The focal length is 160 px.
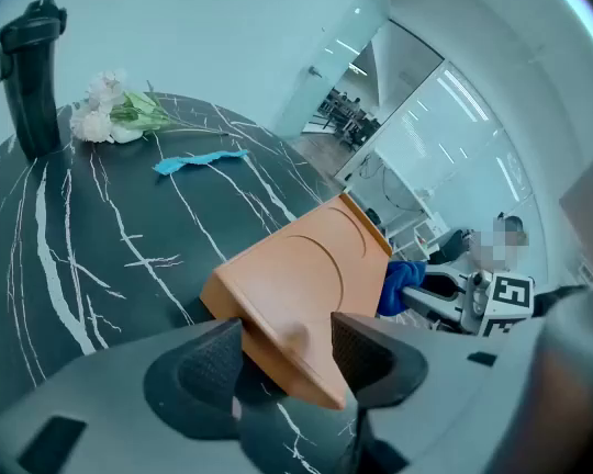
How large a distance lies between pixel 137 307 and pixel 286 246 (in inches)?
5.75

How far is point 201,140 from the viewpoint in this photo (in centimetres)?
26.2

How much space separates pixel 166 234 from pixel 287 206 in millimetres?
198

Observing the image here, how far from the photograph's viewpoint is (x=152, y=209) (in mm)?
154

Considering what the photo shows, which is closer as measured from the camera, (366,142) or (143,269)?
(143,269)

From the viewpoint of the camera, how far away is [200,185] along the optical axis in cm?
21.1

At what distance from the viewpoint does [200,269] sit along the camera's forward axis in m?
0.158

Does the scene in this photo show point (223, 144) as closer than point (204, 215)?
No

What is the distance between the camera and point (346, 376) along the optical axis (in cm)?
7.2

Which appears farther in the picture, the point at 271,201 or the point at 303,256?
the point at 271,201

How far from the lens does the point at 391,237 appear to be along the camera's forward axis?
2.299m

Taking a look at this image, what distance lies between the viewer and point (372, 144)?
6.842 ft

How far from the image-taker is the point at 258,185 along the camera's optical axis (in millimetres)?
282

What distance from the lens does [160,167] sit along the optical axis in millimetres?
172

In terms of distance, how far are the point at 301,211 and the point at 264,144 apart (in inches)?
8.62

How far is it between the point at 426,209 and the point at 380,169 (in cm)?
73.7

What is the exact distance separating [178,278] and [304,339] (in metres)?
0.132

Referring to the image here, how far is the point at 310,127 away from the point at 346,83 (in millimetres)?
1820

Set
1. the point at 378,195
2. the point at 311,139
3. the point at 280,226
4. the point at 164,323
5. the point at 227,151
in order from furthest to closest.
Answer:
the point at 311,139 > the point at 378,195 > the point at 227,151 > the point at 280,226 > the point at 164,323

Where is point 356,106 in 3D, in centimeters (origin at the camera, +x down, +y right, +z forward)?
(-327.6, 156.6, 343.6)

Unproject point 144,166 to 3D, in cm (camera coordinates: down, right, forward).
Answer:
(-10.1, -21.5, 17.0)

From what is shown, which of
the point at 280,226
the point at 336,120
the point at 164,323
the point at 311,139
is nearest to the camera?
the point at 164,323

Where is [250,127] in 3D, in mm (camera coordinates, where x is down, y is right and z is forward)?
(-304, -123, 396)
